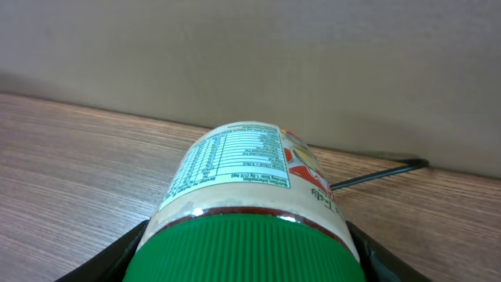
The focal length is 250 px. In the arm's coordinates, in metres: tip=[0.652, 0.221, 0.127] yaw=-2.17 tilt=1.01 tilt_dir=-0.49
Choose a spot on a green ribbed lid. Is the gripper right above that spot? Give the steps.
Green ribbed lid: at (244, 247)
Going straight down, the gripper lands at: (247, 233)
Gap right in the picture ~ 0.006 m
Gap up in the picture ~ -0.012 m
Picture right, in the arm's axes = (cos(yaw), sin(yaw)) = (cos(-2.17), sin(-2.17)) = (-0.564, -0.826)
Picture up, in the arm's axes = (-sin(yaw), cos(yaw)) = (0.826, -0.564)
Move = gap right * picture right + gap up * picture up = 0.006 * (-0.564, -0.826) + (-0.012) * (0.826, -0.564) = (-0.013, 0.002) m
Goal = tip + move = (0.652, 0.221) + (-0.013, 0.002) = (0.639, 0.223) m
Length of the move = sqrt((-0.013)**2 + 0.002**2) = 0.013 m
Lined up (within 0.02 m)? 0.013 < 0.02, so yes
